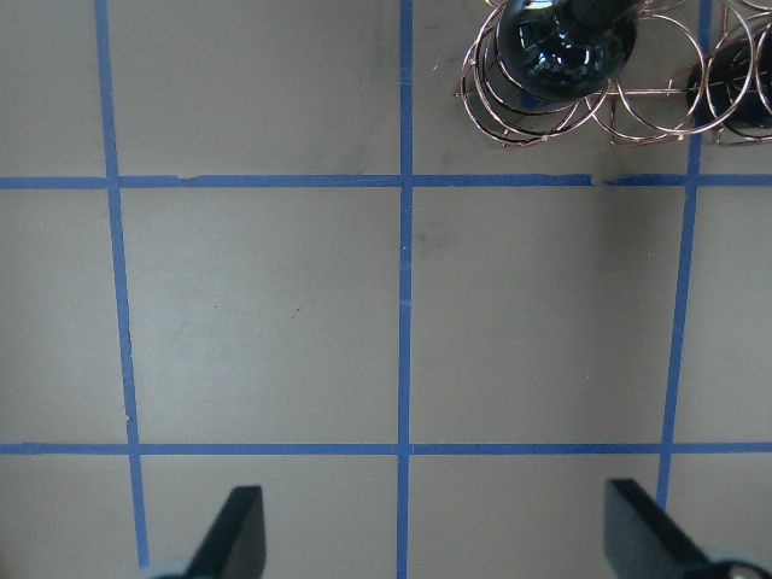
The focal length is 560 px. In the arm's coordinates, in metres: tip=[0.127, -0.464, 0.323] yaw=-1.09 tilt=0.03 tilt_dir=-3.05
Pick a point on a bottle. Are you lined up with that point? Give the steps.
Bottle: pixel (561, 48)
Going straight down, the gripper lands at: (408, 311)
Offset right in the picture ≈ 0.074 m
Offset up in the picture ≈ 0.162 m
Picture right, in the arm's axes = (cos(yaw), sin(yaw)) = (cos(-1.09), sin(-1.09)) = (0.462, -0.887)
Picture up, in the arm's axes = (-sin(yaw), cos(yaw)) = (0.887, 0.462)
Move = offset right · picture right + offset up · picture up = 0.074 · (0.462, -0.887) + 0.162 · (0.887, 0.462) = (0.178, 0.009) m
Target = tip + move = (0.127, -0.464) + (0.178, 0.009) = (0.305, -0.455) m
Length of the move = √(0.178² + 0.009²) = 0.178 m
Lined up (within 0.02 m)? 0.178 ≥ 0.02, so no
